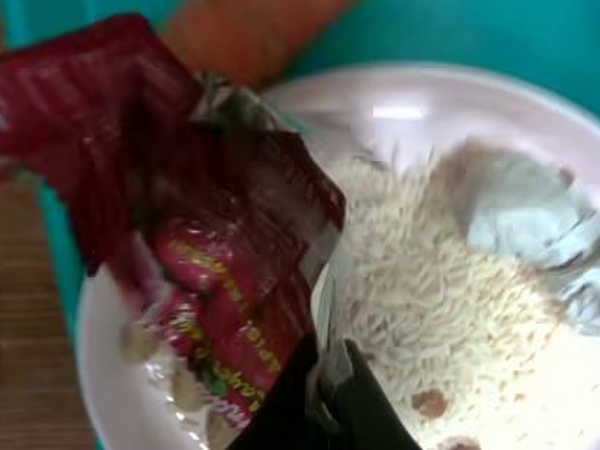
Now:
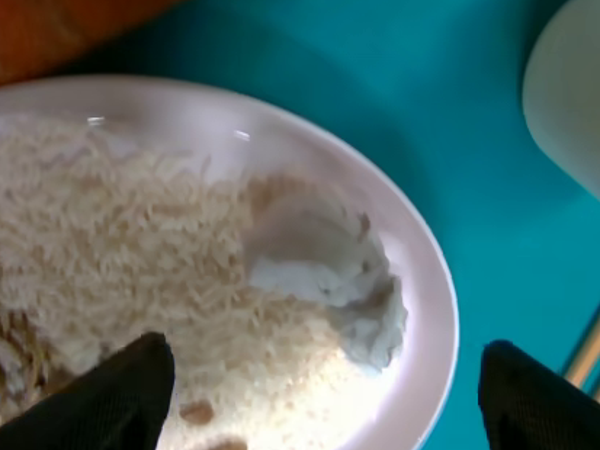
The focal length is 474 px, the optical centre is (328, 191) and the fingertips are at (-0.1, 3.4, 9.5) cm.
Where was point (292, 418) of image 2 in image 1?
[525, 414]
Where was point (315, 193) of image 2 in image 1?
[506, 155]
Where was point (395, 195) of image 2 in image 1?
[591, 132]
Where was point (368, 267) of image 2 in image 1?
[583, 217]
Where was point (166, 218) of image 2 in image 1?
[369, 209]
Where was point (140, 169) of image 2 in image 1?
[339, 168]
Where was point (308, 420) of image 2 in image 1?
[543, 415]
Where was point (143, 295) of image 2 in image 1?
[362, 284]
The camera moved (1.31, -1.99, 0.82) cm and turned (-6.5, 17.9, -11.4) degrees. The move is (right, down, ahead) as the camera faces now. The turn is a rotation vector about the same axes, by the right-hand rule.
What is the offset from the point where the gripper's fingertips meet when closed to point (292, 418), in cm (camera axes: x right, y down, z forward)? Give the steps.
Match in image 1: (525, 414)
Lens distortion: small
Corrected for the turn = (525, 414) rotated by (6.5, -17.9, 11.4) degrees = (326, 357)
Shift in y = 357 - 418 = -61 px
Pixels from centre = 357 - 191 = 166 px
Depth = (focal length × move down - pixels from centre × move ahead) / shift = (474 × (-1.99) - 166 × 0.82) / (-61) = (-943.26 - 136.12) / (-61) = -1079.38 / (-61) = 17.7 cm
Right of the camera = (x - centre x) × depth / focal length = (292 - 328) × 17.7 / 474 = -1.3 cm
Down from the camera = (y - centre y) × depth / focal length = (418 - 191) × 17.7 / 474 = 8.5 cm
From the fingertips = (right, down, depth) - fingertips = (-1.3, 8.5, 17.7) - (-0.1, 3.4, 9.5) = (-1.2, 5.1, 8.2) cm
Would the fingertips close on that exact spot? no
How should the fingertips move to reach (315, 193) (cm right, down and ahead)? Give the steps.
Match in image 1: (506, 155)
Lens distortion: small
Corrected for the turn = (506, 155) rotated by (6.5, -17.9, 11.4) degrees = (361, 124)
Shift in y = 124 - 193 = -69 px
Pixels from centre = 124 - 191 = -67 px
Depth = (focal length × move down - pixels from centre × move ahead) / shift = (474 × (-1.99) - (-67) × 0.82) / (-69) = (-943.26 - (-54.94)) / (-69) = -888.32 / (-69) = 12.9 cm
Right of the camera = (x - centre x) × depth / focal length = (315 - 328) × 12.9 / 474 = -0.4 cm
Down from the camera = (y - centre y) × depth / focal length = (193 - 191) × 12.9 / 474 = 0.1 cm
From the fingertips = (right, down, depth) - fingertips = (-0.4, 0.1, 12.9) - (-0.1, 3.4, 9.5) = (-0.3, -3.3, 3.4) cm
Would the fingertips close on that exact spot? no
